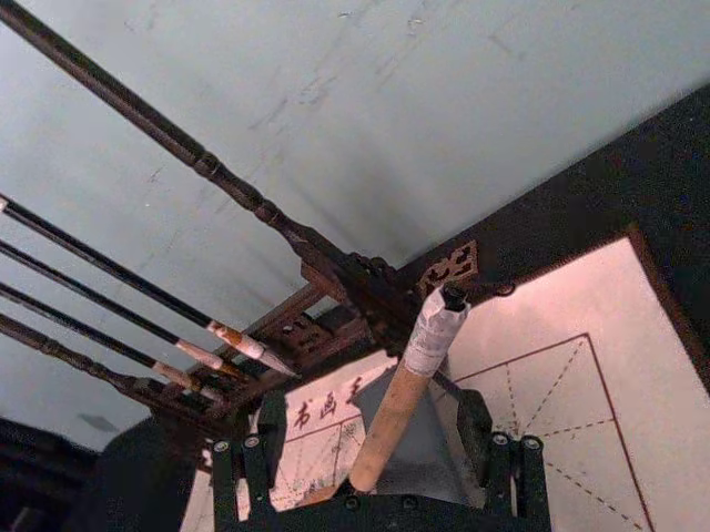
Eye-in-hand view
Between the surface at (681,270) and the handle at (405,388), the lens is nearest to the handle at (405,388).
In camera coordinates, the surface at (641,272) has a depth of 23.6 cm.
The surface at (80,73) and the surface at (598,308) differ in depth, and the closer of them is the surface at (80,73).
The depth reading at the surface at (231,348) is 33.9 cm.
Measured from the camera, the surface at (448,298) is 14.3 cm away.
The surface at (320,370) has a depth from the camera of 42.0 cm.
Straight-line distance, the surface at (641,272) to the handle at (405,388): 16.2 cm.
